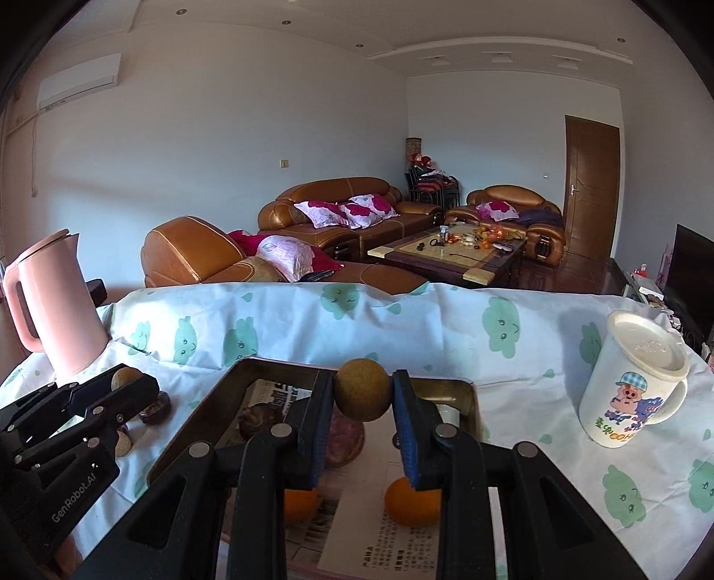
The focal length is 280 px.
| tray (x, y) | (471, 397) |
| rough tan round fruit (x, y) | (363, 389) |
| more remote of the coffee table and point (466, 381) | the coffee table |
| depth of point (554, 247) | 2.49 meters |
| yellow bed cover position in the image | no yellow bed cover in view |
